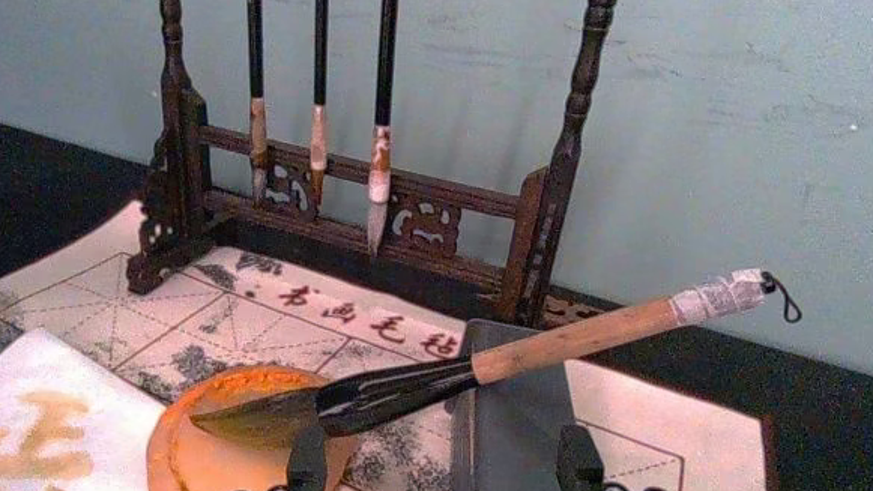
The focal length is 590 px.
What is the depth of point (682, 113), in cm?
37.5
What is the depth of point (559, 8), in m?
0.380
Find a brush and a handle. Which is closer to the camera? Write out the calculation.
Brush: pixel (353, 404), depth ≈ 27.8 cm
Handle: pixel (735, 295), depth ≈ 21.1 cm
Comparison: 21.1 < 27.8
Closer to the camera: handle
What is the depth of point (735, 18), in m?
0.342
